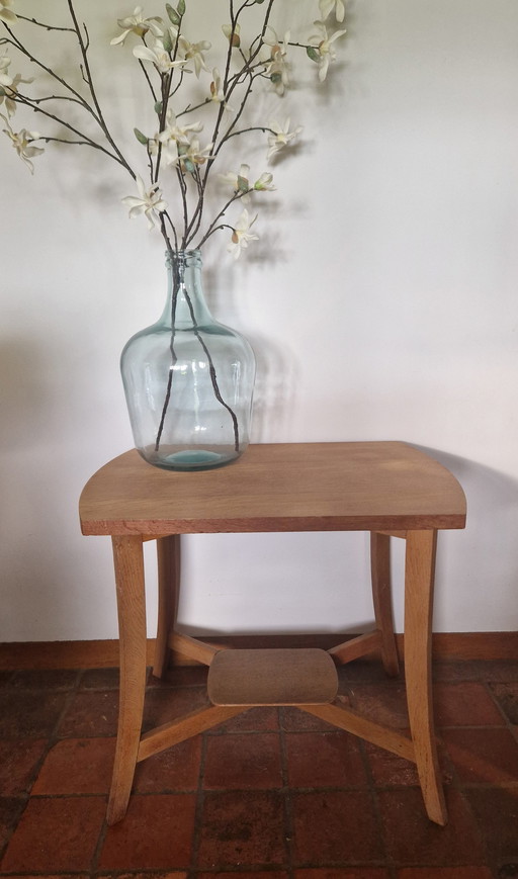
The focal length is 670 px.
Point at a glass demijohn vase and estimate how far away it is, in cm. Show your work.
Pixel: (187, 379)
Edge pixels: (181, 252), (193, 468)
Size in pixels = √((193 − 181)² + (468 − 252)²) = 216 px
True size ≈ 36.3 cm
Depth = focal length × true size / size in pixels = 670 × 36.3 / 216 = 112.6 cm
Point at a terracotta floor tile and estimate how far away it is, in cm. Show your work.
Pixel: (427, 833)
Edge pixels: (380, 811), (483, 851)
Size in pixels = √((483 − 380)² + (851 − 811)²) = 110 px
True size ≈ 17.9 cm
Depth = focal length × true size / size in pixels = 670 × 17.9 / 110 = 109.0 cm
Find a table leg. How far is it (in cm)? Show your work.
Pixel: (127, 669)
Edge pixels: (123, 816), (132, 535)
Size in pixels = √((132 − 123)² + (816 − 535)²) = 281 px
True size ≈ 44.8 cm
Depth = focal length × true size / size in pixels = 670 × 44.8 / 281 = 106.8 cm
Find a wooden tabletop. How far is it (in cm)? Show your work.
Pixel: (276, 494)
Edge pixels: (82, 500), (458, 485)
Size in pixels = √((458 − 82)² + (500 − 485)²) = 376 px
True size ≈ 57.8 cm
Depth = focal length × true size / size in pixels = 670 × 57.8 / 376 = 103.0 cm
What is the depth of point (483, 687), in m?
1.423
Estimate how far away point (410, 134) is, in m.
1.226
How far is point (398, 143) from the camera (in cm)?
123.0
